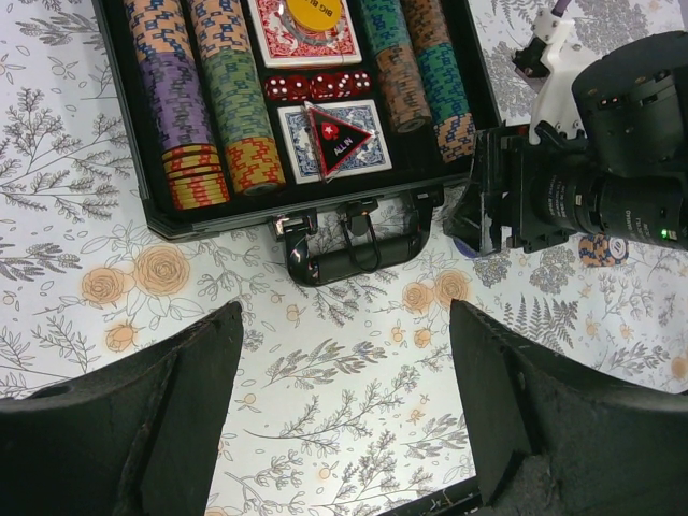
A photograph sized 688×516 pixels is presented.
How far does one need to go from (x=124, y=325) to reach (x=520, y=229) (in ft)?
0.998

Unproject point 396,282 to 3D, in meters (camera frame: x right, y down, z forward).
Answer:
(0.042, 0.021, 0.392)

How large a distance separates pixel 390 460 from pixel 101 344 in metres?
0.253

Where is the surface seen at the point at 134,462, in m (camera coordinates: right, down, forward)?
(-0.039, 0.037, 0.075)

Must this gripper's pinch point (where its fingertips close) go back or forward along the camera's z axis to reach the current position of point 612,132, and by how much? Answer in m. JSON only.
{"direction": "forward", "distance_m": 0.075}

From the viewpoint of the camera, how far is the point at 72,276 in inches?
11.66

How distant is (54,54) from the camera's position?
308 mm

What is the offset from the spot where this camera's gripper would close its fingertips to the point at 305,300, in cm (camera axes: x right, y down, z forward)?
(-3.6, 1.5, 20.9)

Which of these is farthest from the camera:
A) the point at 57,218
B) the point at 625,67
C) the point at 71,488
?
the point at 57,218

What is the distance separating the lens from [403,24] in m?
0.377

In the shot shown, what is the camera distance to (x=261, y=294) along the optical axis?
0.345 meters

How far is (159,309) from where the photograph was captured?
31.5 centimetres

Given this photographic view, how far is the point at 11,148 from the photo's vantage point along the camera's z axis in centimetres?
29.2

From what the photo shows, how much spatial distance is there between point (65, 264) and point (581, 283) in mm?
504

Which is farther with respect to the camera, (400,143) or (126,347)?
(400,143)

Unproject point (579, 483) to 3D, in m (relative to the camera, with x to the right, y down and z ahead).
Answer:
(0.037, 0.036, 0.067)

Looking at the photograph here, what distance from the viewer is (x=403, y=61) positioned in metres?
0.369

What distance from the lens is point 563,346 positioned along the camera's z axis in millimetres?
461

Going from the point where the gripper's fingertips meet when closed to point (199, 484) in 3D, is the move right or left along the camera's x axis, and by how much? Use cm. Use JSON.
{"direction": "left", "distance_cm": 3.6}

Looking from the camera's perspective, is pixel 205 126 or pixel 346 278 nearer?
pixel 205 126

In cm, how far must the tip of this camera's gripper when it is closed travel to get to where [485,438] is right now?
6.1

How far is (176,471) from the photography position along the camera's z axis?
9.3 cm

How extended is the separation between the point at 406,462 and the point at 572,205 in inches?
10.11

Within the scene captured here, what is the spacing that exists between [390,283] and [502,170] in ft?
0.455

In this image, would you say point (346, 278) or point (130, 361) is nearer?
point (130, 361)

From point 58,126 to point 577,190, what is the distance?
0.370 meters

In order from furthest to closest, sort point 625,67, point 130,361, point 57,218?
1. point 57,218
2. point 625,67
3. point 130,361
